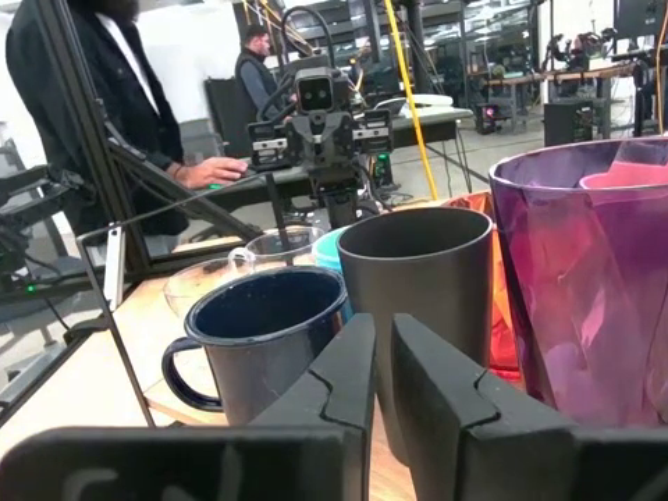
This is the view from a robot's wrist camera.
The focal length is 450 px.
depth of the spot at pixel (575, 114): 193 inches
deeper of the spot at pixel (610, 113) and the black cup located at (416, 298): the spot at pixel (610, 113)
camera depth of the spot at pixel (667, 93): 168 inches
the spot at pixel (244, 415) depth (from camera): 10 inches
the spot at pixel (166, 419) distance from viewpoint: 15 inches
